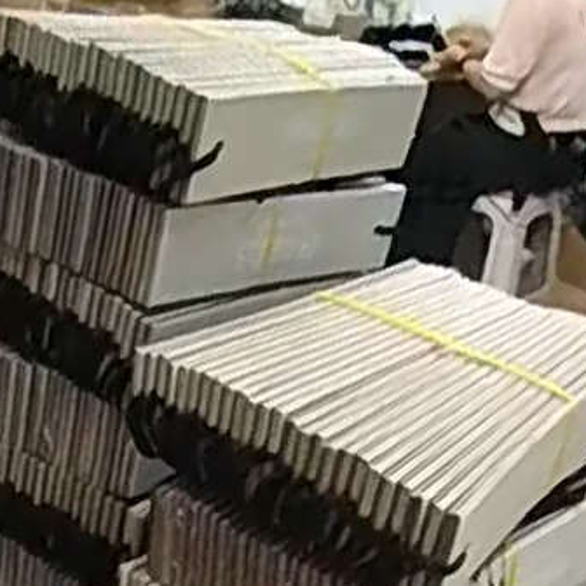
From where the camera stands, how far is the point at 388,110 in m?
0.43

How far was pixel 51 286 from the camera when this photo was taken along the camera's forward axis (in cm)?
38.8

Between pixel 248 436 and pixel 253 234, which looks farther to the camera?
pixel 253 234

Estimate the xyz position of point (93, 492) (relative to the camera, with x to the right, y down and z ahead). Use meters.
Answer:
(-0.068, 0.068, 0.389)

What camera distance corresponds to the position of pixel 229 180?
14.11 inches

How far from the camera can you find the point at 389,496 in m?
0.28

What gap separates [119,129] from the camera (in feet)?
1.18

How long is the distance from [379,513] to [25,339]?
168mm

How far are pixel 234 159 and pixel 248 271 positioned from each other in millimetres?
51

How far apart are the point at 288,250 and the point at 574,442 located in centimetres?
12.3

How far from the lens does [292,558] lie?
0.31 metres

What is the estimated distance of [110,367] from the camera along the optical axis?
37.2 centimetres

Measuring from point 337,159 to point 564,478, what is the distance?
0.14 meters

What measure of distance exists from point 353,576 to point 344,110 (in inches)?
6.92

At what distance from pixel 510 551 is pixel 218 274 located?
0.13 metres

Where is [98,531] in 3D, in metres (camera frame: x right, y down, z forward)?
(-0.067, 0.083, 0.393)

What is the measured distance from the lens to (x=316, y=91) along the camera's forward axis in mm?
391

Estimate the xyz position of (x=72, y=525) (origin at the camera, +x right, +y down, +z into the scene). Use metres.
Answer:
(-0.078, 0.082, 0.398)

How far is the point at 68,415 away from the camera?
15.39 inches

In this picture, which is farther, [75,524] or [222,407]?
[75,524]

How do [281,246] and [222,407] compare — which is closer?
[222,407]
